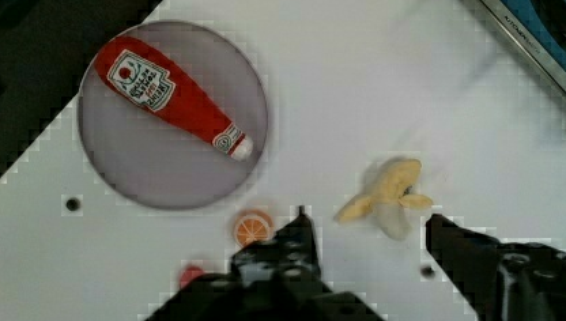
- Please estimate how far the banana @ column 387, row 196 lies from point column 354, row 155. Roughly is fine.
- 7 cm.
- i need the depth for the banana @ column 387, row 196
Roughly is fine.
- 57 cm.
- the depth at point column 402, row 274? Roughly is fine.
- 57 cm.
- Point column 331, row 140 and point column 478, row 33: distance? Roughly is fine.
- 25 cm.
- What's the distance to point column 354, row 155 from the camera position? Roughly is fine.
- 58 cm.
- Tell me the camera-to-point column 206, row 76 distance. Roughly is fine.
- 58 cm.
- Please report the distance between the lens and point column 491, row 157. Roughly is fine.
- 58 cm.
